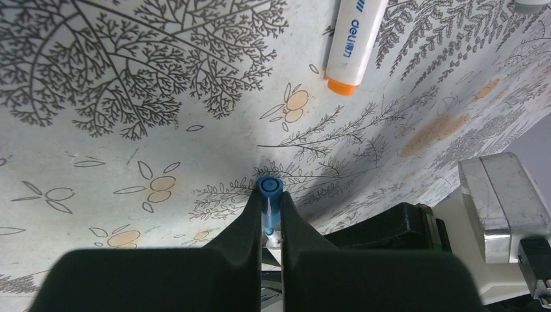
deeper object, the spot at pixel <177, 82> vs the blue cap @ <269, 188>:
The blue cap @ <269, 188>.
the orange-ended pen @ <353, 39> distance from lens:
8.6 cm.
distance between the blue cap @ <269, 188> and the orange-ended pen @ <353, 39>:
7.9 cm.
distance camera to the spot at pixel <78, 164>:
8.1 cm.
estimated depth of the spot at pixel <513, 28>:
15.5 cm.
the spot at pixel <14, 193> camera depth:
7.8 cm.
